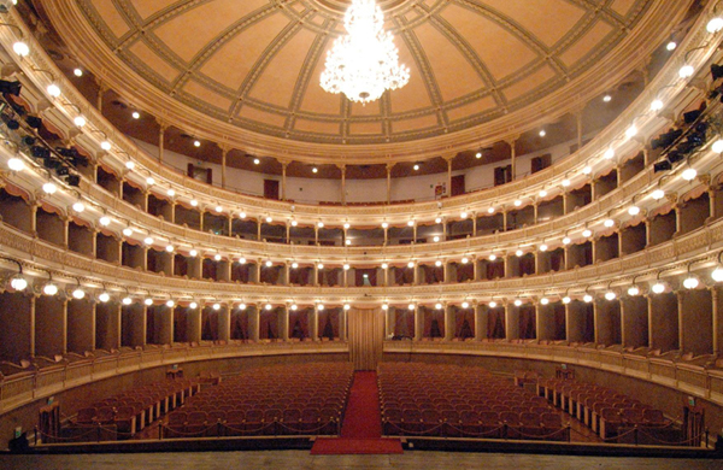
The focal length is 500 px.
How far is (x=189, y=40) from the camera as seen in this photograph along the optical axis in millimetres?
26219

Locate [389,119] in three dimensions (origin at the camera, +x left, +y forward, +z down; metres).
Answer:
(-1.92, 34.09, -7.80)

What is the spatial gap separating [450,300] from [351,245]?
905cm

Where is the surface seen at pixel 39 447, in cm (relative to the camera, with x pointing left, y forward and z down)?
(626, 976, 413)

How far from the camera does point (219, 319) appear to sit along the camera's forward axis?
101 ft

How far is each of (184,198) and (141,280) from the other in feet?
21.8

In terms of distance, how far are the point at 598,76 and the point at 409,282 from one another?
1805cm

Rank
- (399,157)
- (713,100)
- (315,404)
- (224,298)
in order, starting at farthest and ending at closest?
(399,157) > (224,298) > (315,404) > (713,100)

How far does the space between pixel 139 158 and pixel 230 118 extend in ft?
28.4

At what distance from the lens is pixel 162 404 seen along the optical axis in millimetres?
17172

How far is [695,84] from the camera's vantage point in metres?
14.3

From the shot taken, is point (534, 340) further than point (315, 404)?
Yes

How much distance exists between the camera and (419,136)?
34.6 metres

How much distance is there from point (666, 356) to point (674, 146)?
26.7 feet

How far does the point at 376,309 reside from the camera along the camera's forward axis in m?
33.8

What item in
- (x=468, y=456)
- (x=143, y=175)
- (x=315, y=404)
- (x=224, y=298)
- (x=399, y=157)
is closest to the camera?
(x=468, y=456)

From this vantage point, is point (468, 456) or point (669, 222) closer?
point (468, 456)

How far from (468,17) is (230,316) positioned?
22007mm

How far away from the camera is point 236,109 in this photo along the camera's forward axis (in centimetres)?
3152

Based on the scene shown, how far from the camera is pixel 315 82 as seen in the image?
31516 mm

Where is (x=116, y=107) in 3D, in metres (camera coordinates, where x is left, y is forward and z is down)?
(12.96, 26.58, -6.72)

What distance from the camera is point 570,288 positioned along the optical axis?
24.4 metres
